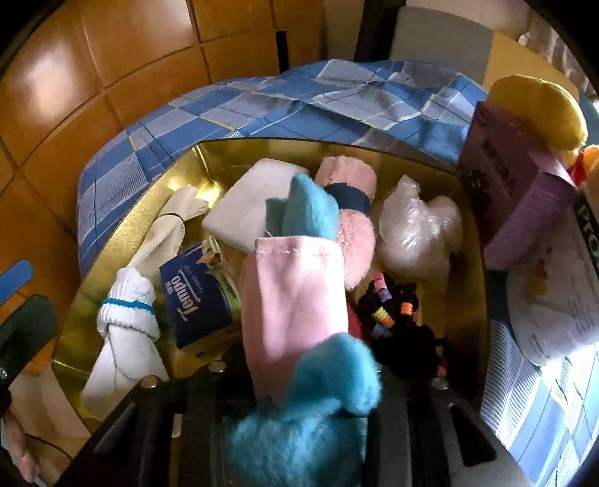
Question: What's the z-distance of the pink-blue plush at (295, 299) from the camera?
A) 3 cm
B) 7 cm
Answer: B) 7 cm

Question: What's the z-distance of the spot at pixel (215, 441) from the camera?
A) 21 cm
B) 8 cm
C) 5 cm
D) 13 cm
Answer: C) 5 cm

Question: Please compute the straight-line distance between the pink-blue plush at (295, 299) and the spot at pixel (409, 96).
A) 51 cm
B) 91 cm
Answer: A) 51 cm

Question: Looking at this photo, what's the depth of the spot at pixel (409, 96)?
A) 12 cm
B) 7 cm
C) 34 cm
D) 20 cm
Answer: C) 34 cm

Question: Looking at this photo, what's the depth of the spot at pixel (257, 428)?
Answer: 6 cm

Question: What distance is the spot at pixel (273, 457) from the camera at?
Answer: 5 cm

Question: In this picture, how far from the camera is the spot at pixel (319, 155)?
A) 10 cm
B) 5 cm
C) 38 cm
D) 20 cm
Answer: D) 20 cm

